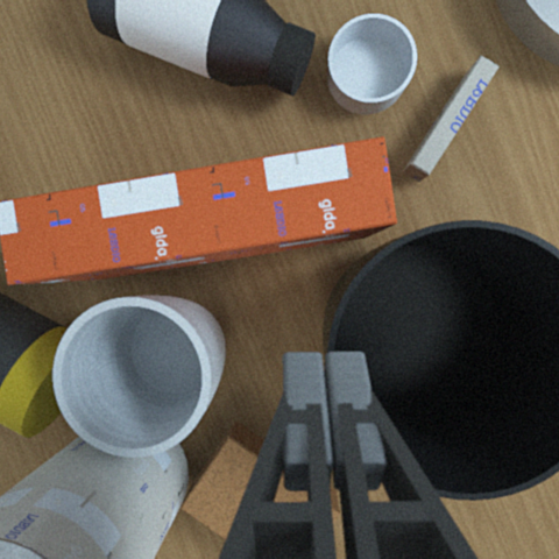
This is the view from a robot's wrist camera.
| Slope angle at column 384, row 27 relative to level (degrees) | 89° |
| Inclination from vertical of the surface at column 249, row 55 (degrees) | 47° |
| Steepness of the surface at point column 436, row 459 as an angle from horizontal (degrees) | 89° |
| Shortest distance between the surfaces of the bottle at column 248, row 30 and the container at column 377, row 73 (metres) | 0.008m |
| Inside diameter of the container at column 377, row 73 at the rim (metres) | 0.039m |
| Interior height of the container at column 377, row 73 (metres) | 0.017m |
